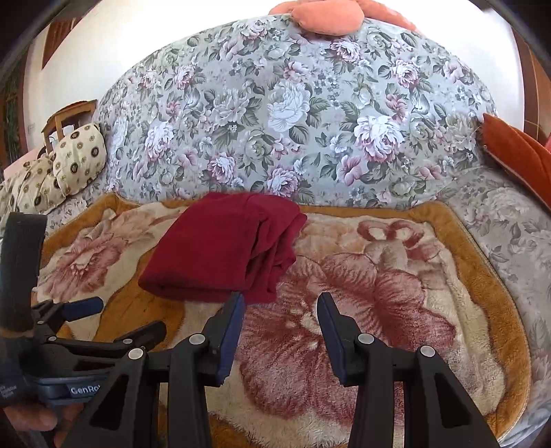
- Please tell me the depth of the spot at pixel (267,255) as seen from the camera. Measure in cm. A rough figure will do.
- Approximately 26 cm.
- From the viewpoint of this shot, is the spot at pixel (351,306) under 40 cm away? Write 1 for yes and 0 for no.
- 1
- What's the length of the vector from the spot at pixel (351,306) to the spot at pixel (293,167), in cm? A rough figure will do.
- Approximately 33 cm.
